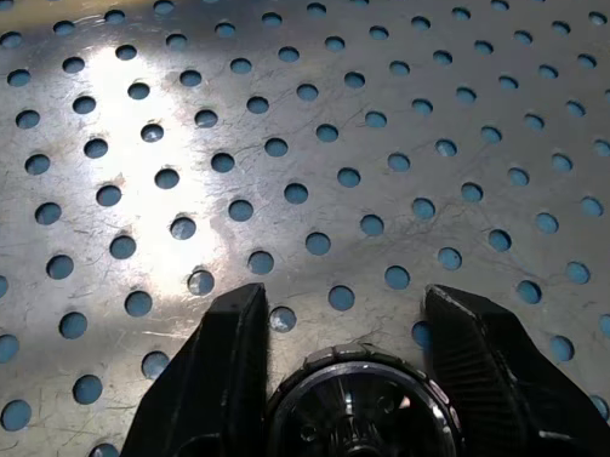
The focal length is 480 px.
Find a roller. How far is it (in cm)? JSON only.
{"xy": [360, 433], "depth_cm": 7.8}
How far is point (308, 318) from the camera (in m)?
0.106
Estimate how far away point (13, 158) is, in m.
0.117
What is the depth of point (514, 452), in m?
0.062
